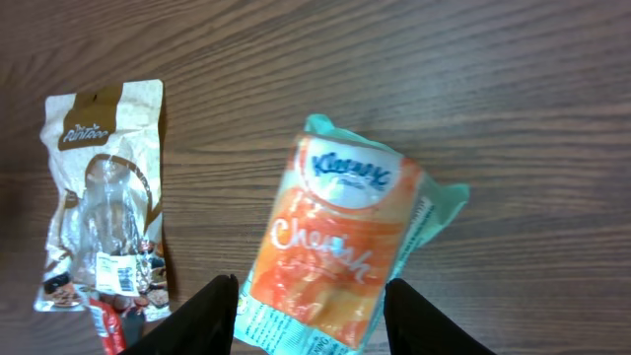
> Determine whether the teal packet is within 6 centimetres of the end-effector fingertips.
Yes
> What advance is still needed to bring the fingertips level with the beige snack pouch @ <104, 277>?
16.2 centimetres
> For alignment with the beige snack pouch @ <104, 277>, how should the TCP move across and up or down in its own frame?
20.1 centimetres to the left and 14.3 centimetres down
